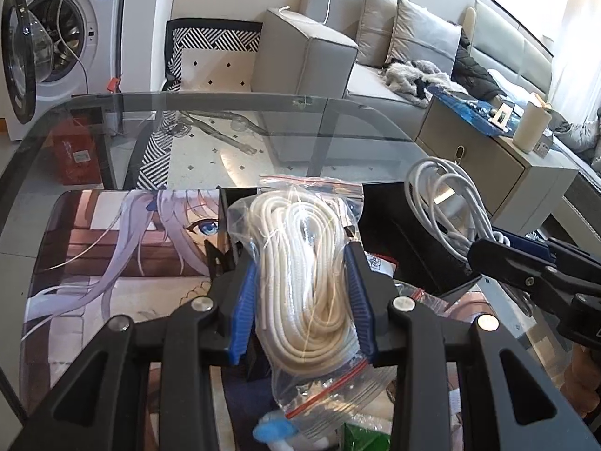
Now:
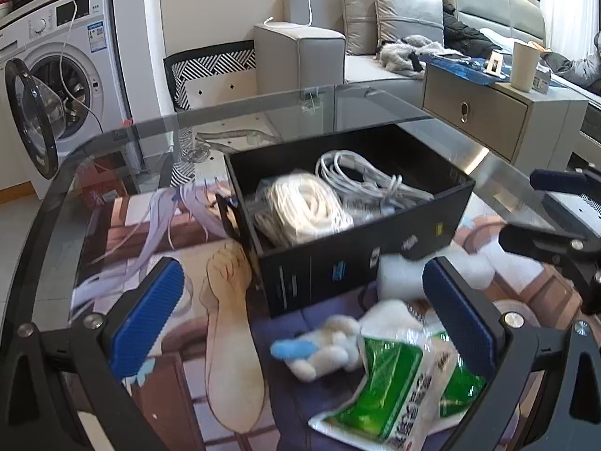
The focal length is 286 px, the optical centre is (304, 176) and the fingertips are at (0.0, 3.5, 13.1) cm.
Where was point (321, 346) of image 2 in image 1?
[301, 429]
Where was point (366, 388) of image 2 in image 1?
out of view
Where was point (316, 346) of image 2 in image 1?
[296, 428]
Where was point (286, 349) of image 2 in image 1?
[269, 433]
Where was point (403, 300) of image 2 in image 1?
[383, 383]
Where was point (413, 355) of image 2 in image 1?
[387, 444]
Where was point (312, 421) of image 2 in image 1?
out of view
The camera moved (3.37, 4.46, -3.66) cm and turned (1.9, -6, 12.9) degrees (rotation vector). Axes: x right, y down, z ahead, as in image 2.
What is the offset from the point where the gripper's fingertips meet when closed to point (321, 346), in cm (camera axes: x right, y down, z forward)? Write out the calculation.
In image 1: (301, 429)
Lens distortion: too large to triangulate
Depth ≈ 14.3 cm
Right of the camera ≈ 1.0 cm
Down from the camera ≈ 9.8 cm
Offset = (right, down, depth) − fingertips = (1.0, 9.8, 14.3) − (0.0, 3.5, 13.1) = (1.0, 6.3, 1.2) cm
Is that point where the fingertips would close? no
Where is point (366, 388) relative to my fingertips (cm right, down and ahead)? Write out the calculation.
In image 1: out of view, so can't triangulate
Depth ≈ 12.3 cm
Right of the camera ≈ 3.4 cm
Down from the camera ≈ 11.7 cm
Offset = (right, down, depth) − fingertips = (3.4, 11.7, 12.3) − (0.0, 3.5, 13.1) = (3.4, 8.2, -0.8) cm
Is that point where the fingertips would close? no
